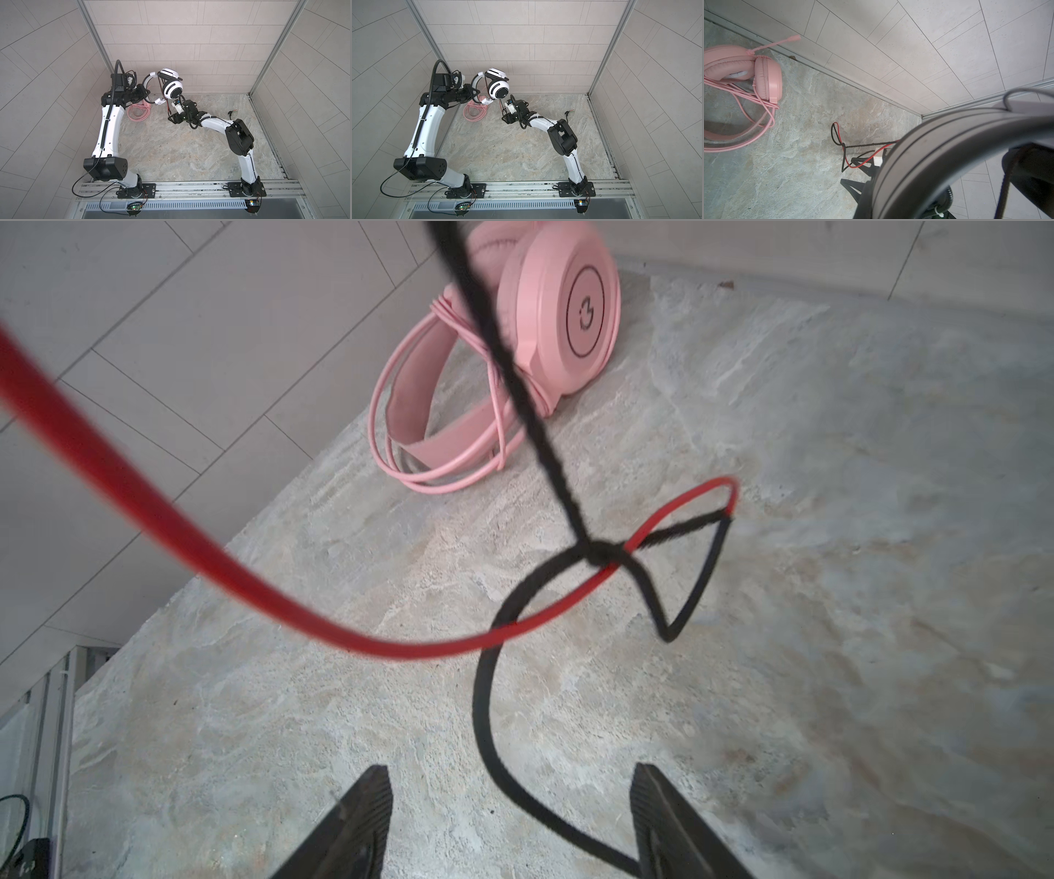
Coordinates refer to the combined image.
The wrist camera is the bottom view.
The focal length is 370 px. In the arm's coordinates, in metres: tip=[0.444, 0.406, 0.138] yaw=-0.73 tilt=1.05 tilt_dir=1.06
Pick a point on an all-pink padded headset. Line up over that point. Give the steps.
All-pink padded headset: pixel (561, 312)
Spot straight below the gripper: (587, 800)
Offset right in the picture ~ 0.031 m (measured parallel to the ground, though from here the point appears left of the landing spot)
Offset up in the picture ~ 0.261 m
Picture right, in the arm's axes = (cos(yaw), sin(yaw)) = (cos(-0.73), sin(-0.73)) = (0.745, -0.667)
Picture up, in the arm's axes = (-sin(yaw), cos(yaw)) = (0.667, 0.745)
Move = offset right * picture right + offset up * picture up = 0.031 * (0.745, -0.667) + 0.261 * (0.667, 0.745) = (0.197, 0.174) m
Target = tip + move = (0.444, 0.406) + (0.197, 0.174) = (0.641, 0.580) m
Length of the move = sqrt(0.197**2 + 0.174**2) = 0.263 m
Lined up already (within 0.02 m)? 0.263 >= 0.02, so no
